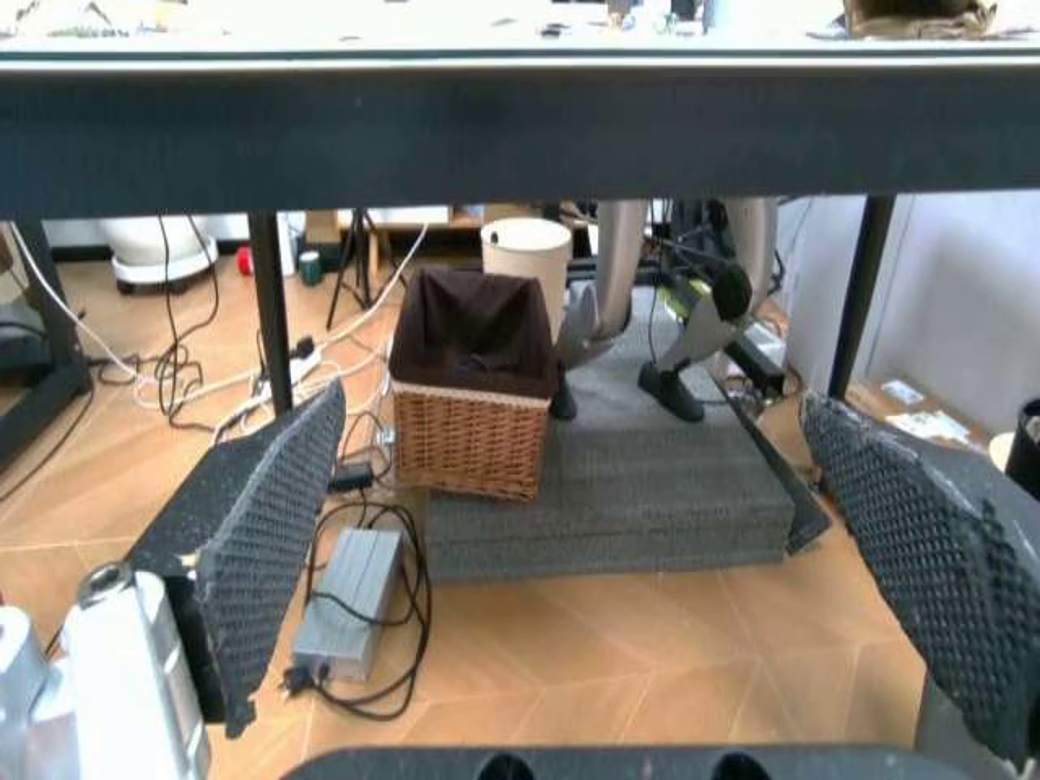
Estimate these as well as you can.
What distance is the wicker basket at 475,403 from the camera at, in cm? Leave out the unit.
99.6

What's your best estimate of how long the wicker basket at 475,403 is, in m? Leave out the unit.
0.290

